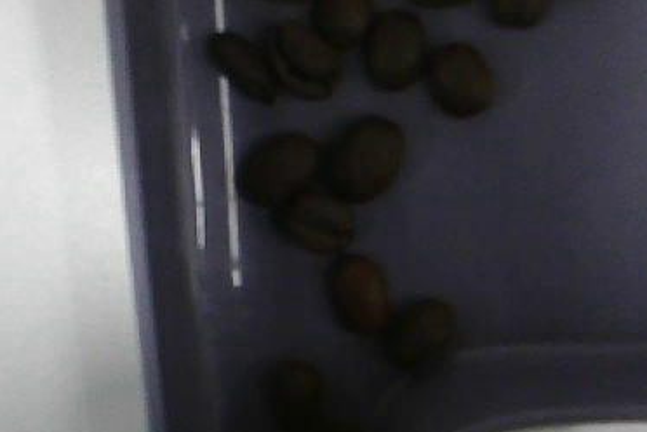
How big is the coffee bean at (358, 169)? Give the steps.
Real size ~ 1.1 cm
Opposite edges: (340, 198), (390, 122)
Size in the image = sqrt((390 - 340)**2 + (198 - 122)**2) = 91 px
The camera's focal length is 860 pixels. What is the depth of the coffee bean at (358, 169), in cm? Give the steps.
Distance = focal length * real size / size in the image = 860 * 1.1 / 91 = 10.4 cm
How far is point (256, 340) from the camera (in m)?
0.12
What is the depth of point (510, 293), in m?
0.12
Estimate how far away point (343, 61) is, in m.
0.11
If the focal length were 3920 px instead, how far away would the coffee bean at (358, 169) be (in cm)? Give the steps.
Distance = focal length * real size / size in the image = 3920 * 1.1 / 91 = 47.4 cm
